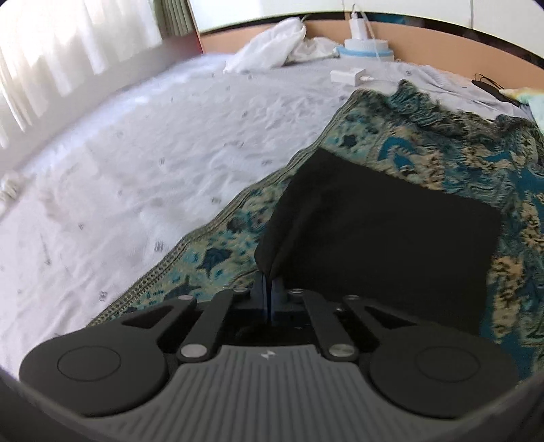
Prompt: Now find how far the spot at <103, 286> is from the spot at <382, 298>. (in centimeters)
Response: 25.4 cm

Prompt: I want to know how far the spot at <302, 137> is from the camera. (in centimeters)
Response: 31.1 cm

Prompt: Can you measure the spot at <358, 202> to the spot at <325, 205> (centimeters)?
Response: 3.7 cm

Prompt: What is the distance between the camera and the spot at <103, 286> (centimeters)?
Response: 21.5 cm

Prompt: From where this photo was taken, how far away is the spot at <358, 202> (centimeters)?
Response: 21.7 cm

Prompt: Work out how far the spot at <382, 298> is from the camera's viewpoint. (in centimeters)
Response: 14.4 cm

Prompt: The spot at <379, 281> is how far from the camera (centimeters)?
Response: 15.1 cm

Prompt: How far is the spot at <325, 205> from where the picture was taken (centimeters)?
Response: 20.4 cm

